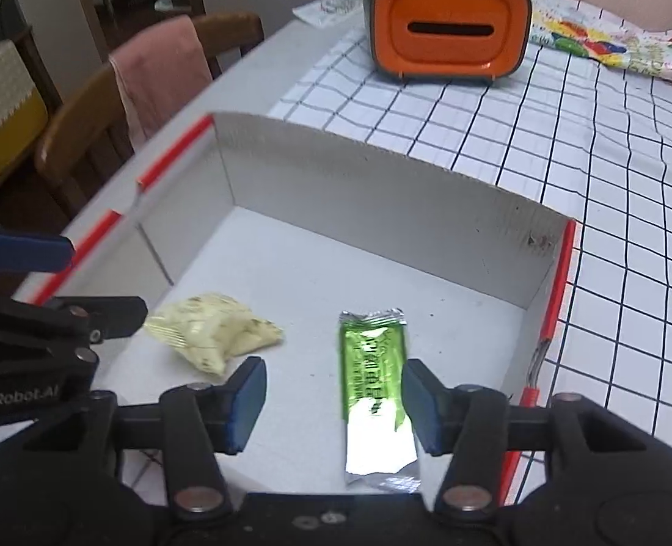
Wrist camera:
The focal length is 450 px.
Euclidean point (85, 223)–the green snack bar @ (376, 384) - 33.6 cm.
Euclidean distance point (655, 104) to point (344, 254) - 50.5 cm.
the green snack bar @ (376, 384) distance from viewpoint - 28.8 cm.
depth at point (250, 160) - 35.7 cm.
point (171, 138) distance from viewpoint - 48.9 cm.
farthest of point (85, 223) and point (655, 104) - Point (655, 104).
